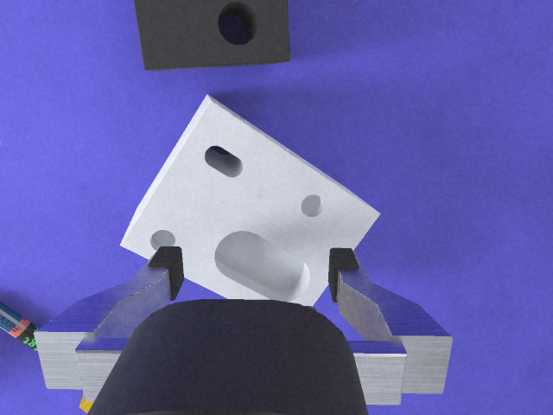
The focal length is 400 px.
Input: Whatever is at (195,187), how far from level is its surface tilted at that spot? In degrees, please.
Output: 0
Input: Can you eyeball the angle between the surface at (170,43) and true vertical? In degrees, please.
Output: 90
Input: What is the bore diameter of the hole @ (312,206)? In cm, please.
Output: 1
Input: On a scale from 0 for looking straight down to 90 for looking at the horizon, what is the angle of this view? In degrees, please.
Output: 21
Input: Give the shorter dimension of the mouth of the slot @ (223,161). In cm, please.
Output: 1
